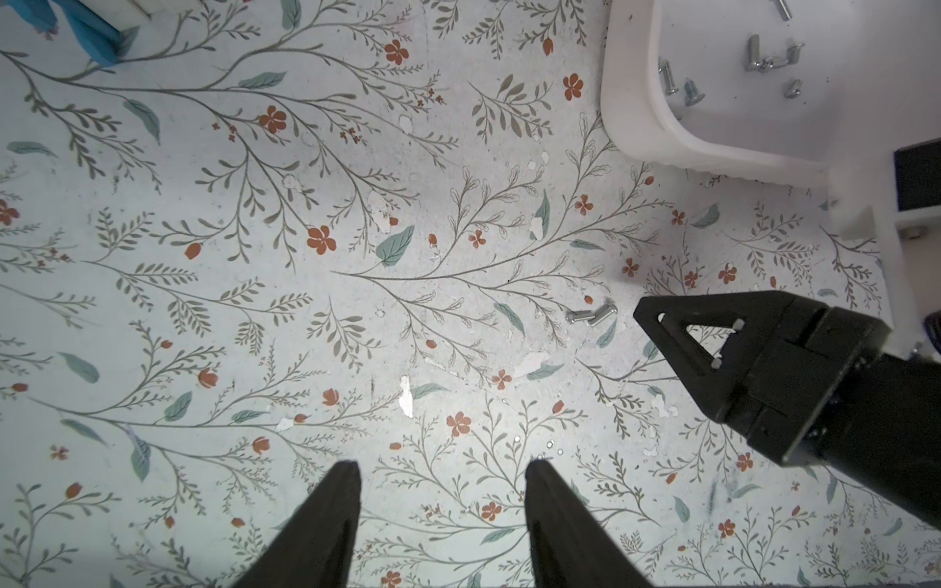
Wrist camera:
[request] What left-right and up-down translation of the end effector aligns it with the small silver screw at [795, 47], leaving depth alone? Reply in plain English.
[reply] 26.2 centimetres to the right and 12.9 centimetres up to line up with the small silver screw at [795, 47].
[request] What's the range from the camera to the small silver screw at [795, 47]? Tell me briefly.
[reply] Around 24.8 centimetres.
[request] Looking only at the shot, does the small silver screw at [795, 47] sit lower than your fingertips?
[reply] No.
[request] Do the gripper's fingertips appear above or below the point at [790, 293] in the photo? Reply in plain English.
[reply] The gripper's fingertips appear below the point at [790, 293] in the photo.
